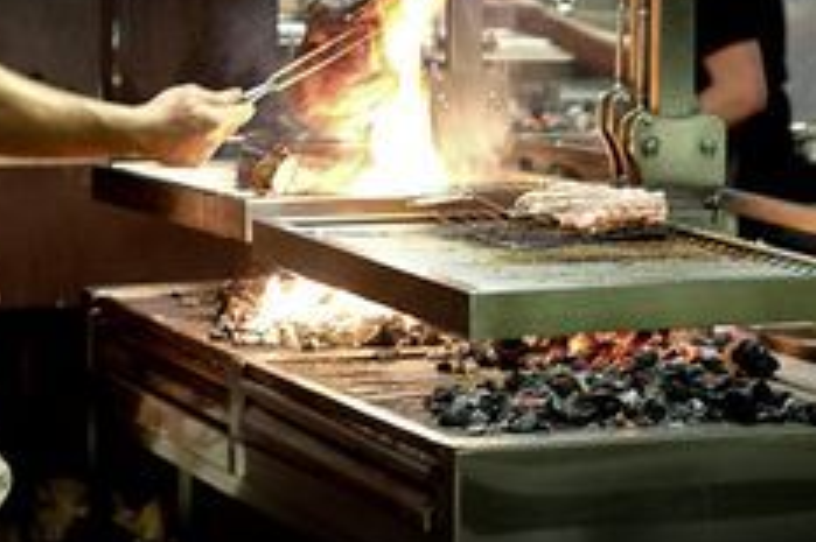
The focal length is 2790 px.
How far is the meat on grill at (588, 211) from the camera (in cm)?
429.3
